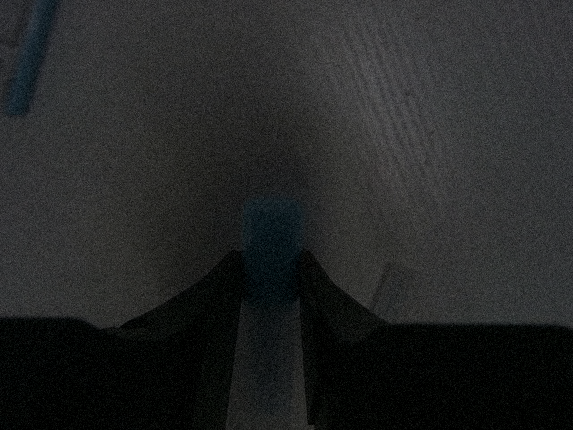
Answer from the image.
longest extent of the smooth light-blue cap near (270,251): 4.1 cm
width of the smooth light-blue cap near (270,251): 2.3 cm
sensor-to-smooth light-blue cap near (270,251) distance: 13.2 cm
